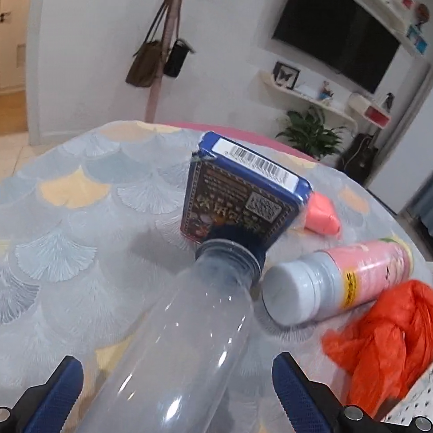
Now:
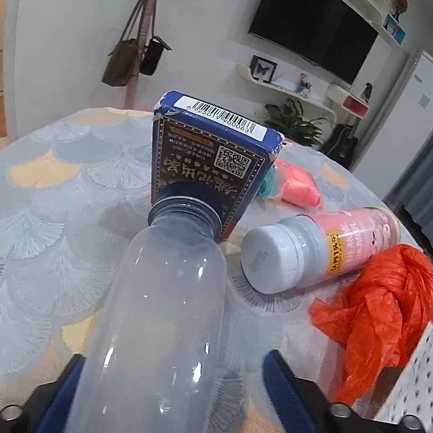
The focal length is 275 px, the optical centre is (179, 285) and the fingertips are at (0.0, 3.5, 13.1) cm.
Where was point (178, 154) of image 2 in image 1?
[211, 194]
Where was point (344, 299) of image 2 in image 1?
[355, 331]
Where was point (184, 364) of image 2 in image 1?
[202, 386]
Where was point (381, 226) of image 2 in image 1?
[396, 260]
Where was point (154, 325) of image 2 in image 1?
[180, 354]
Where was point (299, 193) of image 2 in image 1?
[320, 222]
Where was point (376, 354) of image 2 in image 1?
[378, 388]
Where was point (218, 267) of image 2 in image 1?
[246, 307]
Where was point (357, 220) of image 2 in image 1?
[373, 256]
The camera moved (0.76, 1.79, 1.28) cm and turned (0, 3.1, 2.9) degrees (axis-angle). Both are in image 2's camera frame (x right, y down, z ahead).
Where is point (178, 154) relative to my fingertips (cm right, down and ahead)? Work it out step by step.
Same point in image 1: (211, 194)
Lens distortion: too large to triangulate
Estimated depth ≈ 12.6 cm
Right of the camera ≈ -0.1 cm
Down from the camera ≈ -6.5 cm
From the fingertips = (right, down, depth) - fingertips = (-0.1, -6.5, 12.6) - (0.0, 3.5, 13.1) = (-0.1, -10.0, -0.5) cm
Between the fingers? no
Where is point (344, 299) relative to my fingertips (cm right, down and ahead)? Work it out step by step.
Same point in image 1: (355, 331)
Lens distortion: too large to triangulate
Estimated depth ≈ 17.6 cm
Right of the camera ≈ 12.2 cm
Down from the camera ≈ 1.0 cm
From the fingertips = (right, down, depth) - fingertips = (12.2, 1.0, 17.6) - (0.0, 3.5, 13.1) = (12.2, -2.5, 4.5) cm
Between the fingers? no
